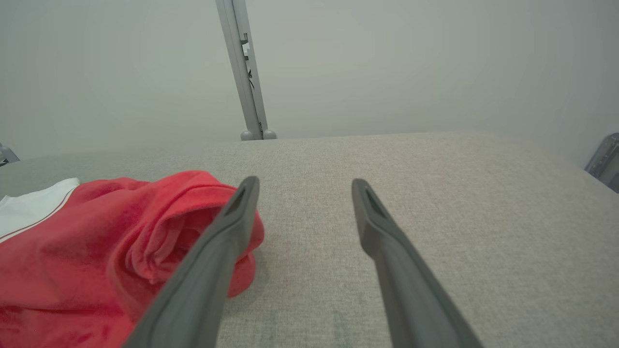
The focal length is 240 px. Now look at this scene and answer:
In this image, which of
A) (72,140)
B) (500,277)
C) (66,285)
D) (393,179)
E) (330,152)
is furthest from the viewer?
(72,140)

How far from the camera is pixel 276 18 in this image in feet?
1.765

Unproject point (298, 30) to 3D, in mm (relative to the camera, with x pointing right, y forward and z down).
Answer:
(-20, 549, -330)

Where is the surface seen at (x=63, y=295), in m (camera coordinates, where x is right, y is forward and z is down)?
(-0.172, 0.156, 0.088)

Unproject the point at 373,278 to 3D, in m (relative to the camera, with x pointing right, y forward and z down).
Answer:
(0.053, 0.186, 0.086)

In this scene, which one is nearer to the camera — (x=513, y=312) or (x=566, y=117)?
(x=513, y=312)

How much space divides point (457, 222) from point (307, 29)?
51.8cm

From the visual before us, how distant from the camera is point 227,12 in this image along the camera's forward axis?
0.540m

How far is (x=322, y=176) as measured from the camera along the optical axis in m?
0.297

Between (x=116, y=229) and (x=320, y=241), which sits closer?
(x=116, y=229)

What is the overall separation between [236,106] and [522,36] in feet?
2.383

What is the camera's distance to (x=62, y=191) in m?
0.312

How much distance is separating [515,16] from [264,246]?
70.4 centimetres

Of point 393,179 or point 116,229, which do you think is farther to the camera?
point 393,179

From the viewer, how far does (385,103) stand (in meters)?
0.636

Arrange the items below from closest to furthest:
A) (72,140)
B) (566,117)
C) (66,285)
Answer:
(66,285)
(566,117)
(72,140)

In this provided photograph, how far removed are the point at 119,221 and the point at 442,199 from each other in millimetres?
294

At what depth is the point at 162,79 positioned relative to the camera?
638 mm

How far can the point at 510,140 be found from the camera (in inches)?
13.95

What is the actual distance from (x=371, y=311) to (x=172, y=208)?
150 millimetres

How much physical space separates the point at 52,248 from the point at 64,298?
0.120 ft

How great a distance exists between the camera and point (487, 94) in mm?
596

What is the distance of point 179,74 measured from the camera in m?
0.629
